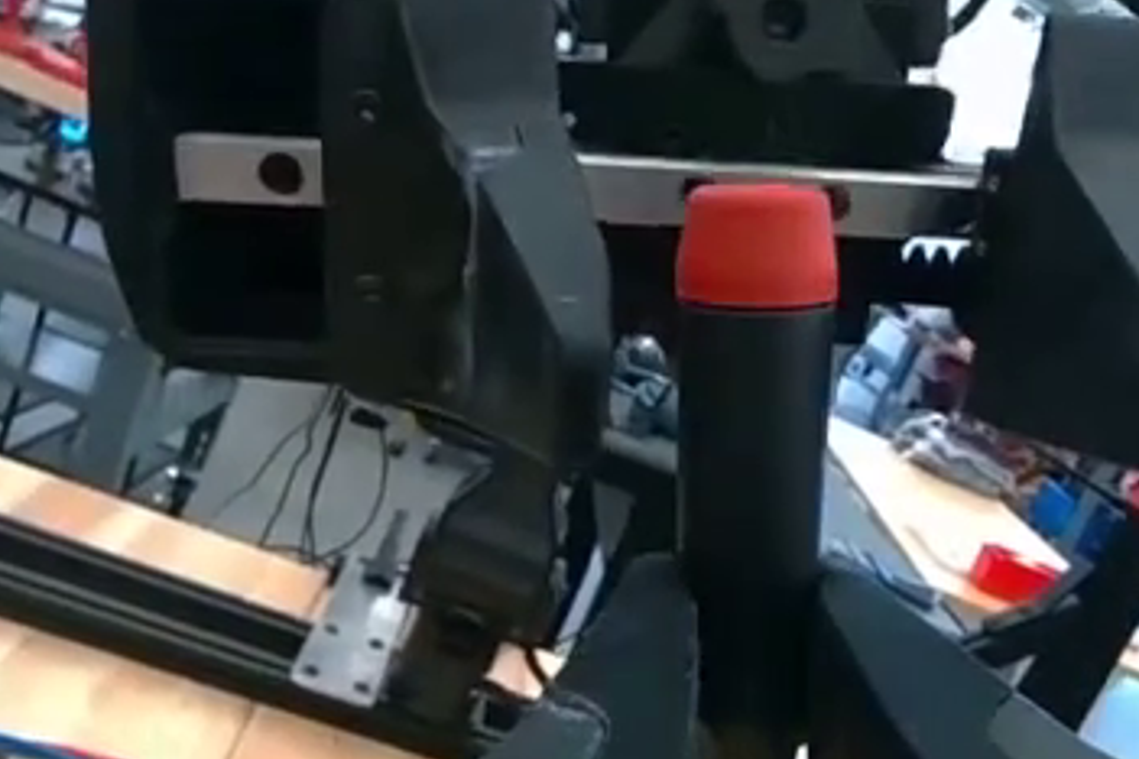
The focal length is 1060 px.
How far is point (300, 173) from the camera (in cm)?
15.3
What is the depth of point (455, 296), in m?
0.14
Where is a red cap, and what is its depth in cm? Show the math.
Pixel: (757, 261)
Edges: (683, 246), (832, 246)
Span in the image = 832 - 683 = 149 px
Physical span ≈ 1.3 cm
Distance = focal length · physical span / span in the image = 1060 · 1.3 / 149 = 9.2 cm
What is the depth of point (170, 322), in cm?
15.6
